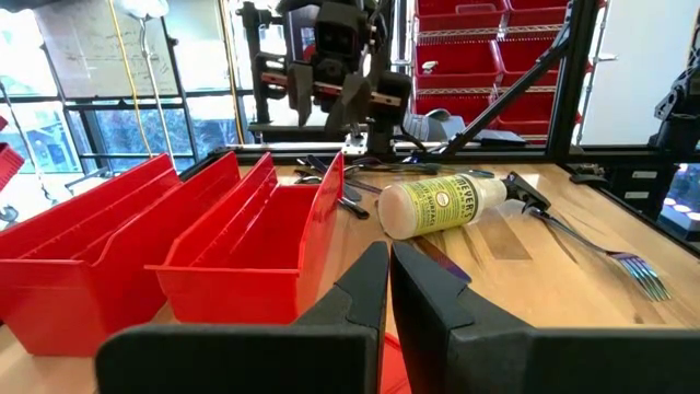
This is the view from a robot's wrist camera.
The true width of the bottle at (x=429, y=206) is 64 mm.
